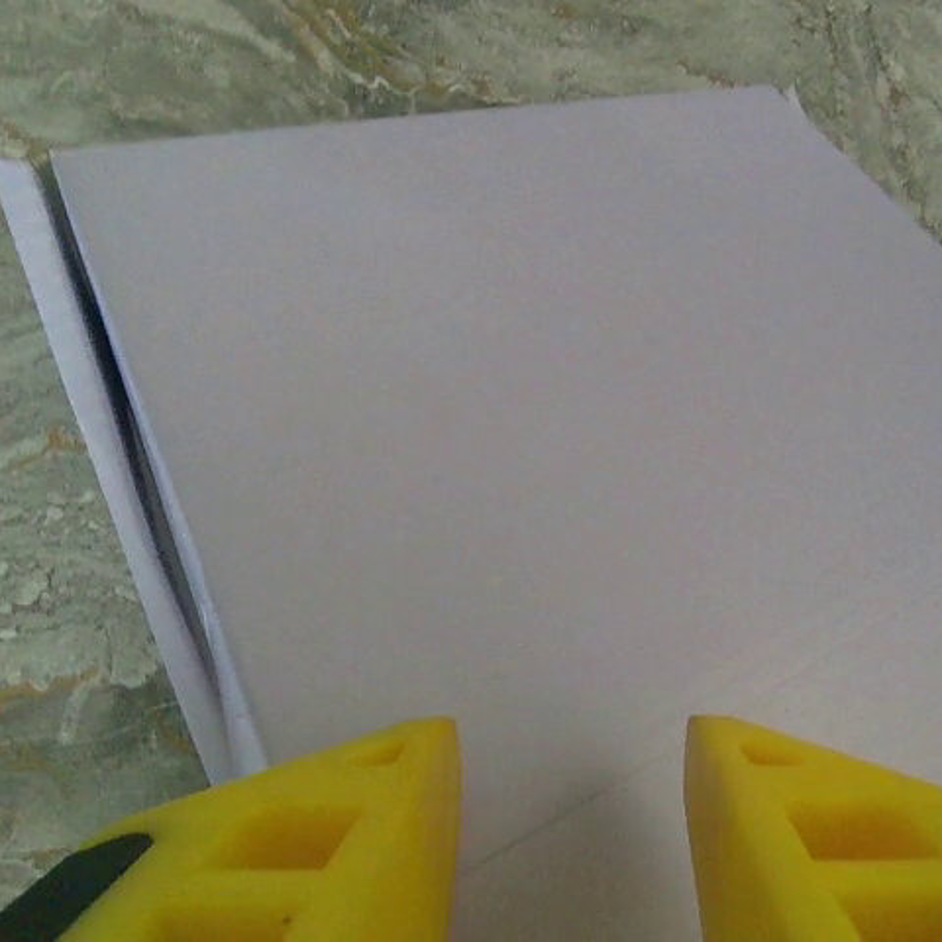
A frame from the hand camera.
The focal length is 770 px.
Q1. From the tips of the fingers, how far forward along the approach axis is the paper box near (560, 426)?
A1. roughly 6.6 centimeters

